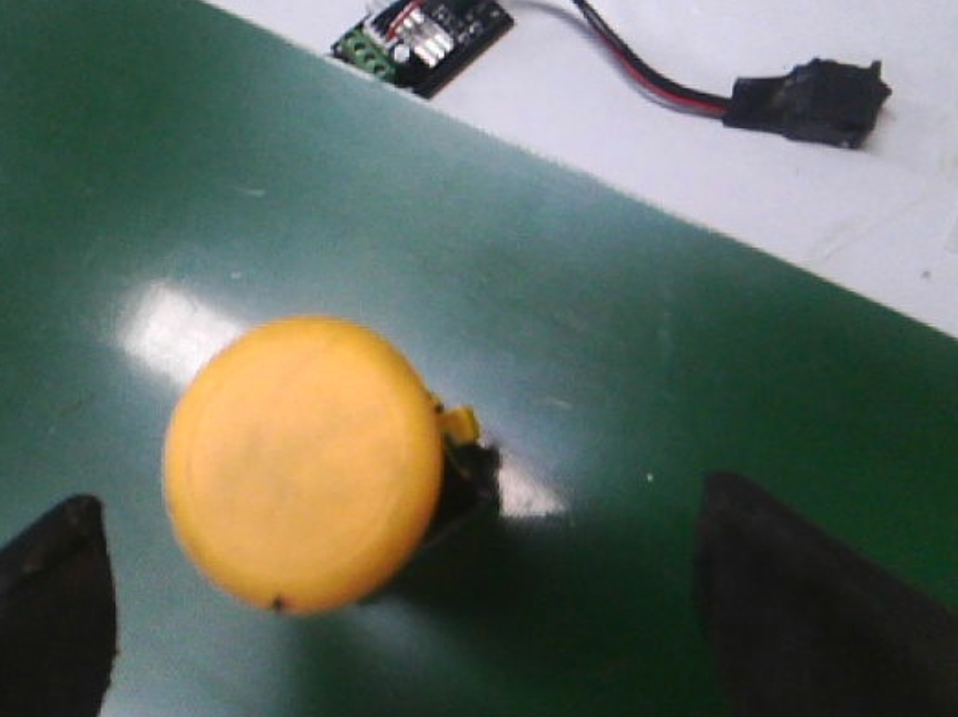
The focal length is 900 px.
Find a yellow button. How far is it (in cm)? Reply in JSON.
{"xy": [303, 439], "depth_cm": 12.0}
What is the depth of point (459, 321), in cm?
19.3
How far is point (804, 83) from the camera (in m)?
0.256
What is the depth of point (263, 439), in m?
0.120
